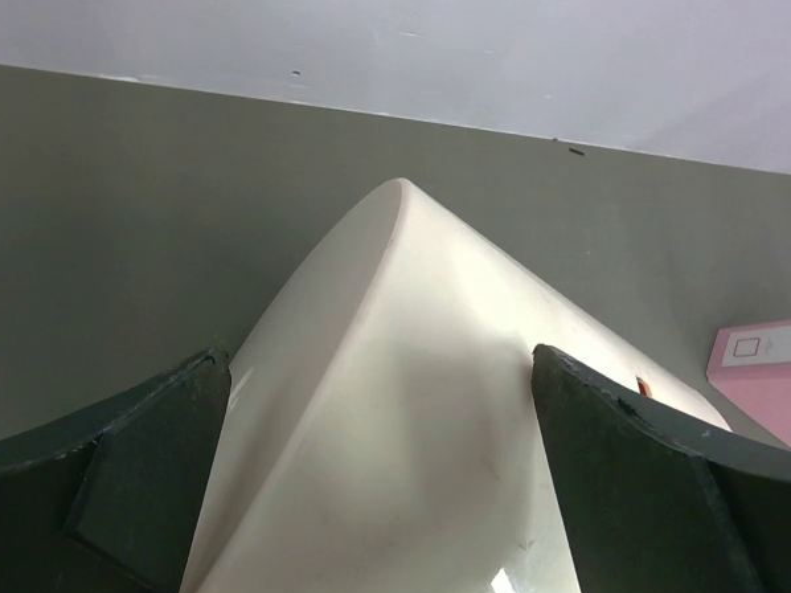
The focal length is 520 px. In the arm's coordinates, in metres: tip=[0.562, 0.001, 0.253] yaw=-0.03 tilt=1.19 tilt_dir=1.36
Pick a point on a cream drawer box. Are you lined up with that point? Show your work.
Cream drawer box: at (408, 372)
Spot straight below the gripper: (377, 359)
Error right in the picture ≈ -0.001 m
Error up in the picture ≈ -0.006 m
Picture right, in the arm's axes = (cos(yaw), sin(yaw)) = (cos(-0.03), sin(-0.03)) = (1.000, -0.030)
Picture up, in the arm's axes = (-sin(yaw), cos(yaw)) = (0.030, 1.000)
Move = error right × picture right + error up × picture up = -0.001 × (1.000, -0.030) + (-0.006) × (0.030, 1.000) = (-0.001, -0.006) m
Goal = tip + move = (0.562, 0.001) + (-0.001, -0.006) = (0.561, -0.005) m
Length of the move = √((-0.001)² + (-0.006)²) = 0.006 m
Lined up (within 0.02 m)? 0.006 < 0.02, so yes
